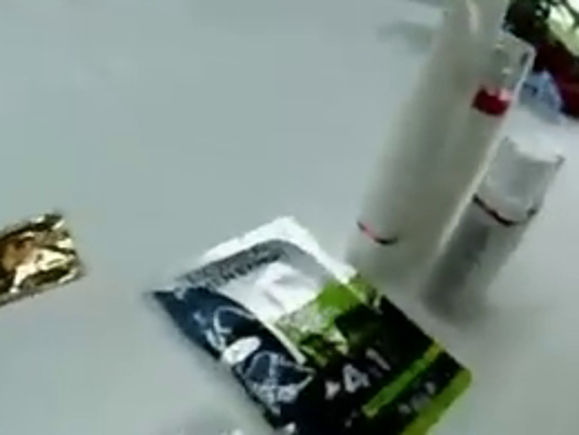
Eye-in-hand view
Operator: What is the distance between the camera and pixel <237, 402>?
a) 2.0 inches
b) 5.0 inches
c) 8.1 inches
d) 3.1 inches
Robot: c
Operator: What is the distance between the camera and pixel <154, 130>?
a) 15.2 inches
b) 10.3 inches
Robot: a
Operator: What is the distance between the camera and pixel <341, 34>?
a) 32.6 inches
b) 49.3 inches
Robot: a
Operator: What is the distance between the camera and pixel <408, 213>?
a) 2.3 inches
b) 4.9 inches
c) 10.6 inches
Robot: c
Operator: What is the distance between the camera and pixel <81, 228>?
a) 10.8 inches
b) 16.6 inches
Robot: a
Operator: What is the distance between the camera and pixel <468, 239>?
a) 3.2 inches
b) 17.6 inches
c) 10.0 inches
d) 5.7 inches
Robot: c
